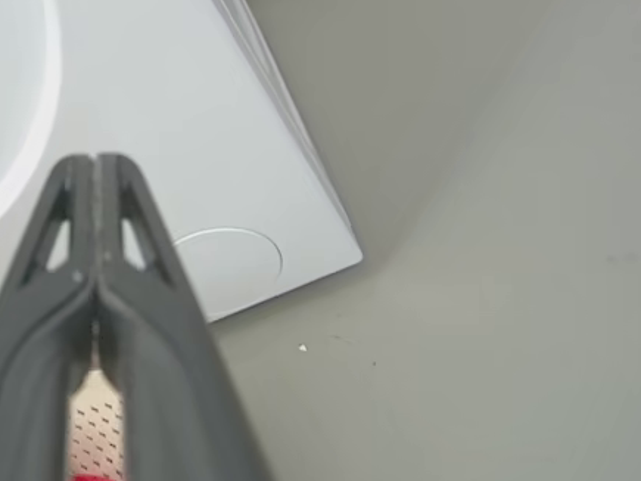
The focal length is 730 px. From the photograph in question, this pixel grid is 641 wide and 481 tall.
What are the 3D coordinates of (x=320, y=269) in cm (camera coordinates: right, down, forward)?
(-0.3, 2.4, 67.1)

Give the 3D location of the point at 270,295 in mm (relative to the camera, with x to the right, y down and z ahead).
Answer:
(-46, 49, 681)

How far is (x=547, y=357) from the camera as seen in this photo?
61.8 centimetres

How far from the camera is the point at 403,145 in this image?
78.6 centimetres

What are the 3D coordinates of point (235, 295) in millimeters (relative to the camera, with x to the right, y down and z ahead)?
(-75, 49, 665)

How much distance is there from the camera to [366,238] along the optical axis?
2.398 ft

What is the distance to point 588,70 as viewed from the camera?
76.3cm

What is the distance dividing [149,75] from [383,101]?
0.40 meters

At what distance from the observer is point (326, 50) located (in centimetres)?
91.5

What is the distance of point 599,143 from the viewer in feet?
2.34

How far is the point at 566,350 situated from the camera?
2.026 feet

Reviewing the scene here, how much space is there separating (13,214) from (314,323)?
0.963 feet

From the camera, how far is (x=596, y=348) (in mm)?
613

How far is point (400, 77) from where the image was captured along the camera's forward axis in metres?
0.84

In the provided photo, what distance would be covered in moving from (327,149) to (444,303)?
22.3cm

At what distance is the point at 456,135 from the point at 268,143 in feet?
0.91

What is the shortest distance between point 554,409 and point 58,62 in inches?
16.45
